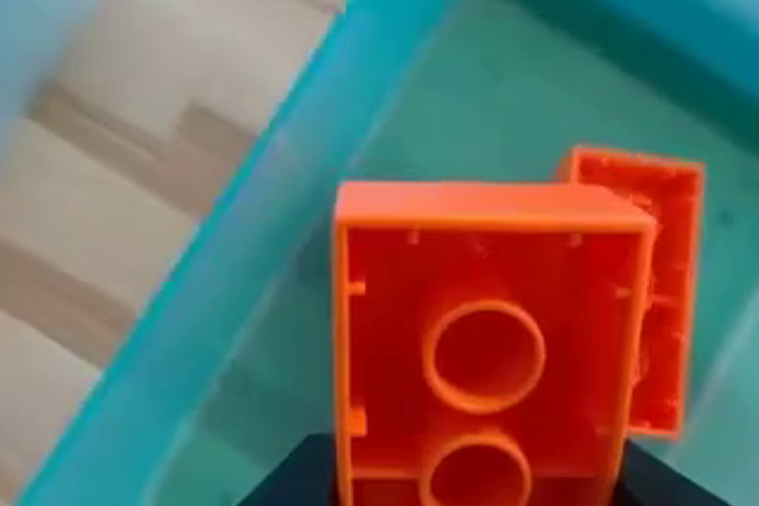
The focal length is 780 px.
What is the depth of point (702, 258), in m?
0.20
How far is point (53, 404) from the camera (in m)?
0.19
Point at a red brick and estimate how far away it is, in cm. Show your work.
Pixel: (480, 437)
Edge pixels: (335, 448), (621, 448)
Size in pixels = 621 − 335 = 286 px
Physical size ≈ 3.1 cm
Depth = focal length × physical size ÷ size in pixels = 780 × 3.1 ÷ 286 = 8.5 cm
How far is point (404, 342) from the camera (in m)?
0.09
